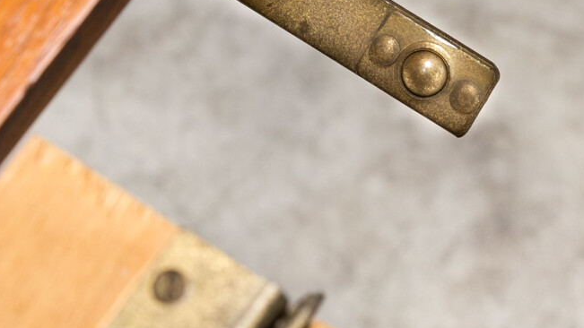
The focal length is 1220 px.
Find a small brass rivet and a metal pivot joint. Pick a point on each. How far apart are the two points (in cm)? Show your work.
Small brass rivet: at (424, 73), depth ≈ 28.1 cm
Metal pivot joint: at (337, 16), depth ≈ 28.2 cm
Offset across the image ≈ 2.4 cm
Depth offset = 28.2 - 28.1 = 0.1 cm
Distance = √(offset across the image² + depth offset²) = √(2.4² + 0.1²) = 2.4 cm
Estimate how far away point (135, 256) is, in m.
0.40
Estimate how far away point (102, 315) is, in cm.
39.0
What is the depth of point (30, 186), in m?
0.40
